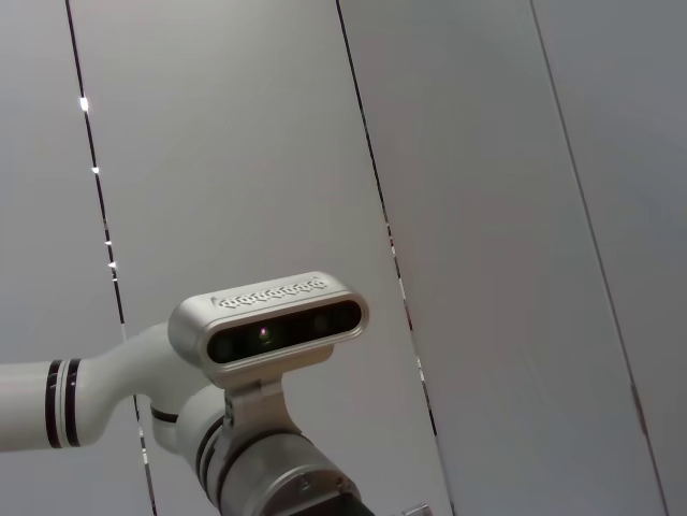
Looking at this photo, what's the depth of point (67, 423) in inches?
15.4 in

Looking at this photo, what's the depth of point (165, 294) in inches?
34.6 in

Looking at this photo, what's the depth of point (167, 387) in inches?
14.6 in

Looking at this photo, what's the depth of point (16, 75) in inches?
34.0 in

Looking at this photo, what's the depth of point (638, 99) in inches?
22.2 in

